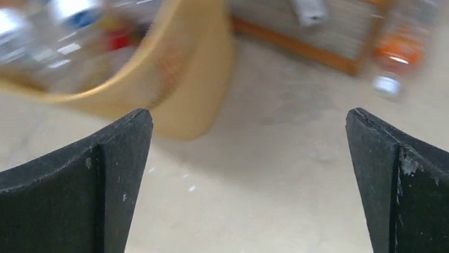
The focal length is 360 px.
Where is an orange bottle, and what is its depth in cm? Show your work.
Position in the image: (401, 48)
Endpoints: (390, 18), (428, 36)
Size in pixels = √((428 − 390)² + (36 − 18)²) = 42 px
True size ≈ 5.9 cm
Distance = focal length × true size ÷ size in pixels = 360 × 5.9 ÷ 42 = 50.6 cm
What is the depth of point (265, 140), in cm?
53.5
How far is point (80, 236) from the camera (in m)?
0.088
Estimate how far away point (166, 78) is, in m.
0.342
